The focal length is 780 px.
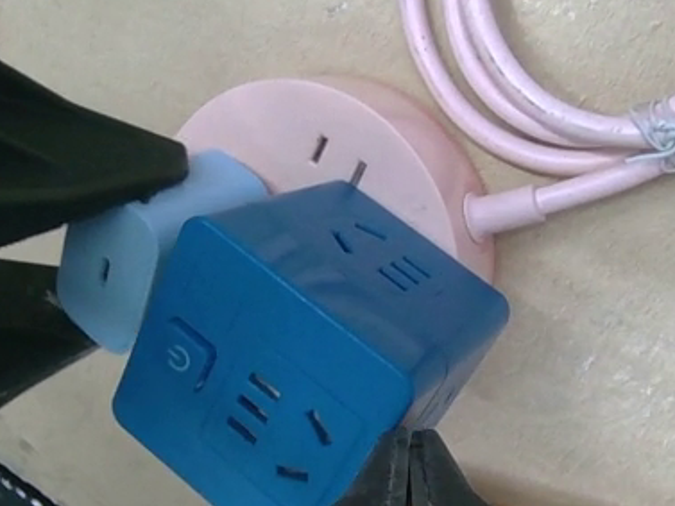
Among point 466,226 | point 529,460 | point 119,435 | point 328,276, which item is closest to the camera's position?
point 328,276

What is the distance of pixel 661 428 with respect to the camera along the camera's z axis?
0.679 ft

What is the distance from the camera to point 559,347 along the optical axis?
21.7 centimetres

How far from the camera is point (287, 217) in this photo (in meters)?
0.172

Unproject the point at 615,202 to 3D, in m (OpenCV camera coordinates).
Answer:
(0.074, -0.013, 0.202)

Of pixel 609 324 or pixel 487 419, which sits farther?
pixel 487 419

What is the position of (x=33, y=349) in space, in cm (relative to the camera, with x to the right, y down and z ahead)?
(-7.4, 2.4, 19.7)

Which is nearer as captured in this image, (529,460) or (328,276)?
(328,276)

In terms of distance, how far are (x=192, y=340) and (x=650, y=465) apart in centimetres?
13.5

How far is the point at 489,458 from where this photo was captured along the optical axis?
236 mm

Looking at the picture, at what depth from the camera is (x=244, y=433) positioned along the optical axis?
0.163 metres

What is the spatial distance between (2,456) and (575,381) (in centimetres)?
26.1

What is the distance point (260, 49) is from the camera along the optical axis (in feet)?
0.805

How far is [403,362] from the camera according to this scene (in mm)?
144

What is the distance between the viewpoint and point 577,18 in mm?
198

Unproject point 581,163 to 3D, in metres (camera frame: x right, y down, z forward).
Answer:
(0.065, -0.024, 0.203)

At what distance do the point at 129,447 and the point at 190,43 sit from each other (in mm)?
158

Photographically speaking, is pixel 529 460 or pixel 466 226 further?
pixel 529 460

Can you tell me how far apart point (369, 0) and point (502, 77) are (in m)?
0.046

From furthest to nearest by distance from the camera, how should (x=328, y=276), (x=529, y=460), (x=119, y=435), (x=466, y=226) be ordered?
(x=119, y=435) > (x=529, y=460) > (x=466, y=226) > (x=328, y=276)

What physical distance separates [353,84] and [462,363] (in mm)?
92

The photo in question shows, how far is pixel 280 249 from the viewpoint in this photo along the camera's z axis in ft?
0.526

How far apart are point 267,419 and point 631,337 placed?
0.107 metres
